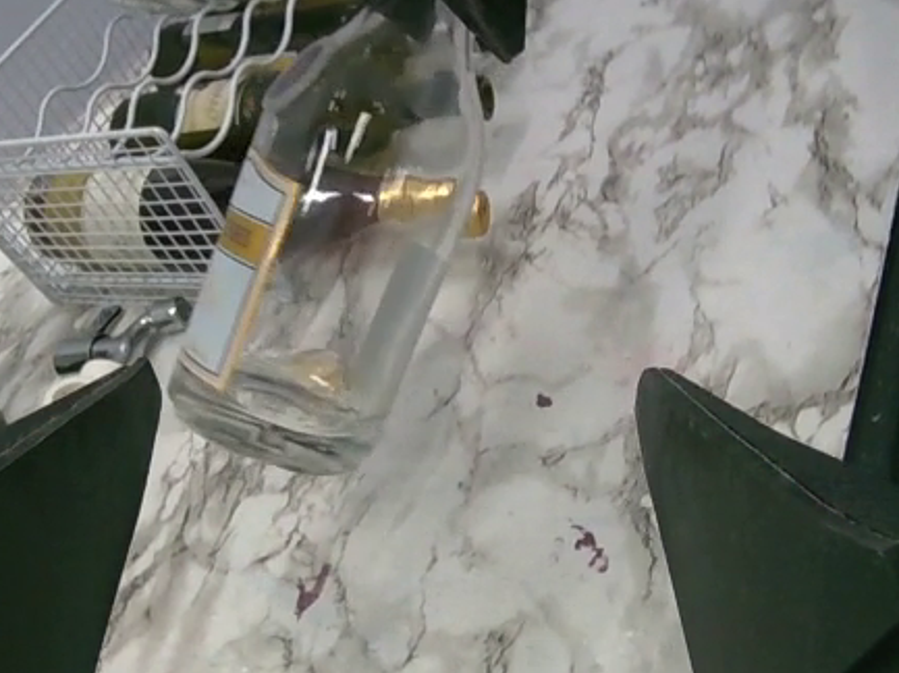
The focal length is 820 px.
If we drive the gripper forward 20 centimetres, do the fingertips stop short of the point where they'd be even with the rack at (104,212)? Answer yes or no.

Yes.

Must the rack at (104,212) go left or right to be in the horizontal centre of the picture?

right

